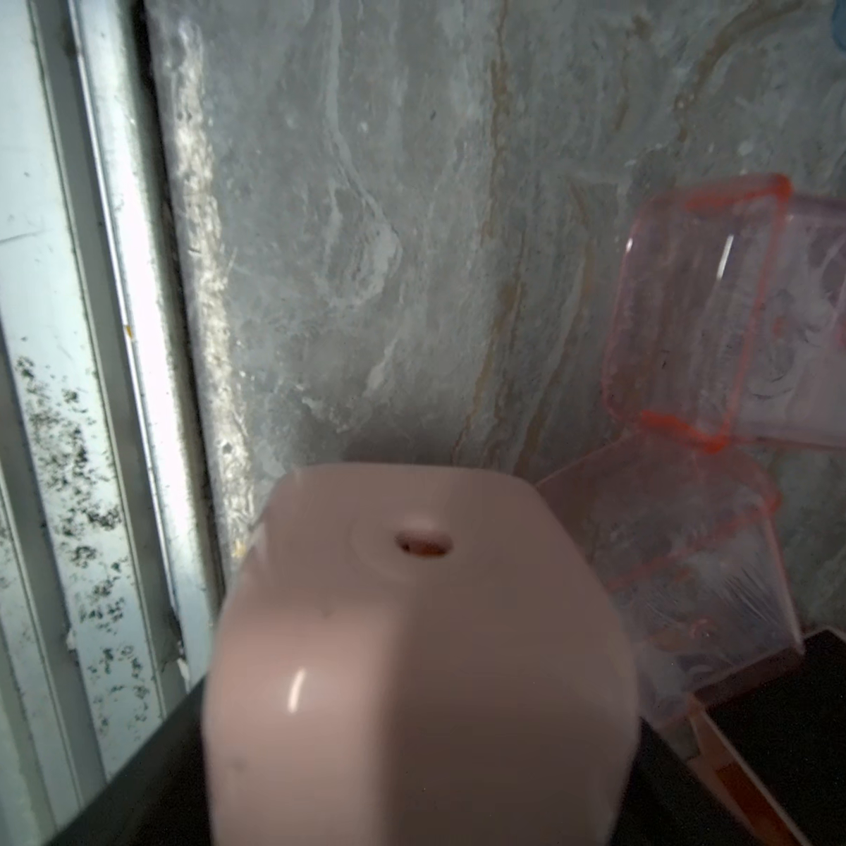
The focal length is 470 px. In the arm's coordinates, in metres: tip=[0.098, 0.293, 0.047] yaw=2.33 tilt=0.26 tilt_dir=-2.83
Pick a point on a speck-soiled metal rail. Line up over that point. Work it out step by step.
Speck-soiled metal rail: pixel (27, 365)
Going straight down, the gripper lands at: (393, 570)
Gap right in the picture ~ -0.088 m
Gap up in the picture ~ 0.055 m
Picture right, in the arm's axes = (cos(yaw), sin(yaw)) = (cos(2.33), sin(2.33)) = (-0.688, 0.725)
Picture up, in the arm's axes = (-sin(yaw), cos(yaw)) = (-0.725, -0.688)
Move = gap right * picture right + gap up * picture up = -0.088 * (-0.688, 0.725) + 0.055 * (-0.725, -0.688) = (0.021, -0.102) m
New position = tip + move = (0.098, 0.293) + (0.021, -0.102) = (0.119, 0.191) m
Distance to move = sqrt(0.021**2 + (-0.102)**2) = 0.104 m
Already lined up (within 0.02 m)? 0.104 >= 0.02, so no
